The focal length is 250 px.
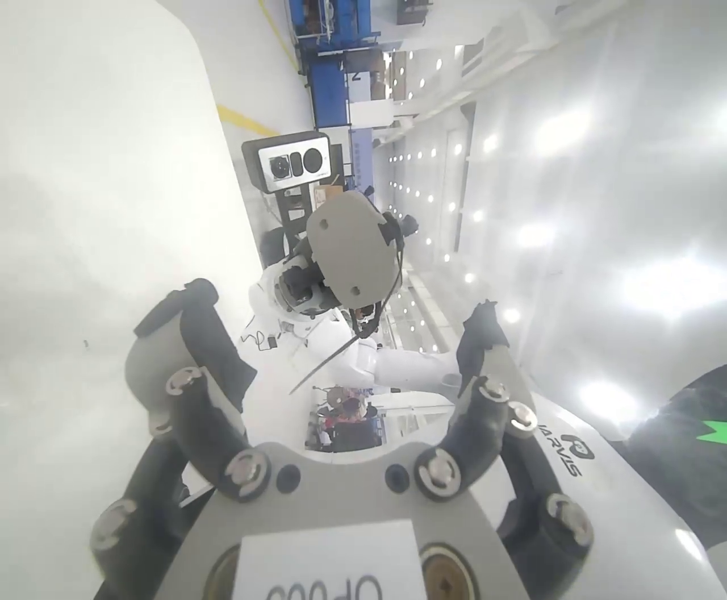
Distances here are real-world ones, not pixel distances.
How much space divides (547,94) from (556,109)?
0.987 ft

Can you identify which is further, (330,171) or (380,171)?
(380,171)

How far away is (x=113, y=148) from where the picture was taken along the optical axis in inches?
12.46

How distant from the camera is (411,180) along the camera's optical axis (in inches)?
259.04

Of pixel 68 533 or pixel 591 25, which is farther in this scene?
pixel 591 25

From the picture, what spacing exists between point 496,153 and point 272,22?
4113mm

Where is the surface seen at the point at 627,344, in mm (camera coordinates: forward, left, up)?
(3275, -3600, -603)

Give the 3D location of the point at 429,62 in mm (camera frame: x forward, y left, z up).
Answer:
(5334, -1686, 4951)

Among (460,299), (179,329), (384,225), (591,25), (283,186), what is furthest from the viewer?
(460,299)

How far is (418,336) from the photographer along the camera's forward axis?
5818 millimetres

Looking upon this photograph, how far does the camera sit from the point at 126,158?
0.34 metres

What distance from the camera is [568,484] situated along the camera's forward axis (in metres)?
0.29

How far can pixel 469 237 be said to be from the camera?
562.5 centimetres

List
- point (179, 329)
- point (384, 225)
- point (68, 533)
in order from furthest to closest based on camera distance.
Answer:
point (68, 533) → point (384, 225) → point (179, 329)

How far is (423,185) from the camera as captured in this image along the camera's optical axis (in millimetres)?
6440

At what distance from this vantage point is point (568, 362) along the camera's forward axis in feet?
13.15

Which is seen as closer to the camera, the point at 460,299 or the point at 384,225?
the point at 384,225

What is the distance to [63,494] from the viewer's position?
9.25 inches

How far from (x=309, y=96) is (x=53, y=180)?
21.323 ft

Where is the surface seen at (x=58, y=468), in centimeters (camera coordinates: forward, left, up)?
(23.3, 26.8, -15.7)

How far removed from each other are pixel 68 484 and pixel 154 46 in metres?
0.59

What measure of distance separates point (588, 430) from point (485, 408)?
1.449ft

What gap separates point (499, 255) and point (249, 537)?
577.6cm
